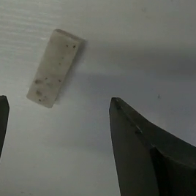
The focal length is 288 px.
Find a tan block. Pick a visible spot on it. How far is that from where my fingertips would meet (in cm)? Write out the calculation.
Where the fingertips would meet: pixel (57, 105), depth ≈ 14.9 cm
Tan block: pixel (56, 68), depth ≈ 20.4 cm
Ahead = object depth - fingertip depth = 20.4 - 14.9 = 5.5 cm
Right of the fingertips ≈ -0.3 cm
Down from the fingertips ≈ -1.9 cm
Total distance = √(ahead² + right² + down²) = √(5.5² + (-0.3)² + (-1.9)²) = 5.8 cm
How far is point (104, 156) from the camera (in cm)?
22.2
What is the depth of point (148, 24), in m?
0.191
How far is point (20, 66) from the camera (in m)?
0.212
